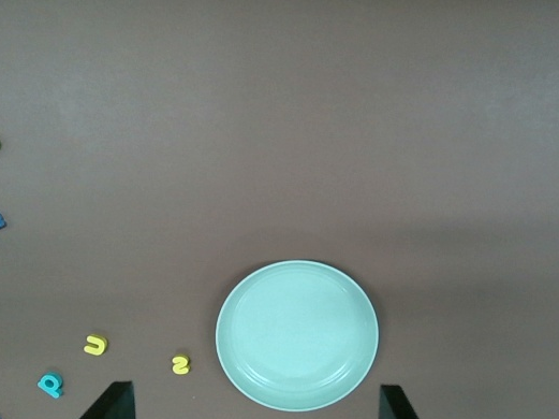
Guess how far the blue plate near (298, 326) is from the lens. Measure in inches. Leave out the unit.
20.6
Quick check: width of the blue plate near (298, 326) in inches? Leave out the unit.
7.8
